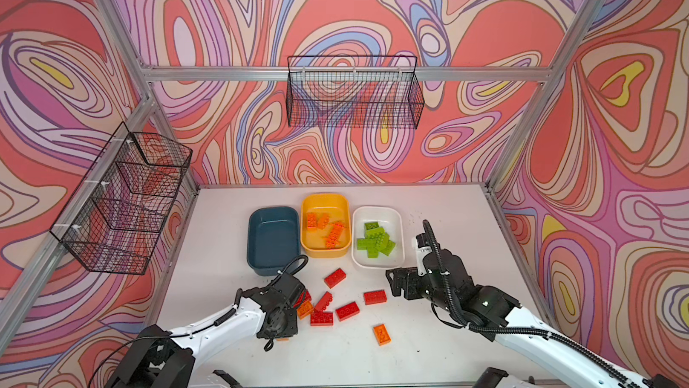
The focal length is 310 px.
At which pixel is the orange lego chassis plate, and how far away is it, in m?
(334, 235), 1.061 m
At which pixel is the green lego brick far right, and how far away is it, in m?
(387, 250), 1.024 m
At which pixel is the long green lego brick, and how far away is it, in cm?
(362, 244), 104.3 cm
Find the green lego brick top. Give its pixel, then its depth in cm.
(375, 235), 105.8 cm
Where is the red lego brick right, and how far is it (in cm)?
(377, 296), 91.9 cm
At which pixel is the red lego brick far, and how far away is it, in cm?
(332, 279), 95.8 cm
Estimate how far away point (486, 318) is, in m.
0.53
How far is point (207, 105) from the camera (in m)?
1.02
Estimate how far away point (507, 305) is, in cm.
53.7
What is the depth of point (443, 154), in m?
1.19
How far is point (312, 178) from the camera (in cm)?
126.6
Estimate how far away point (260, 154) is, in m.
1.18
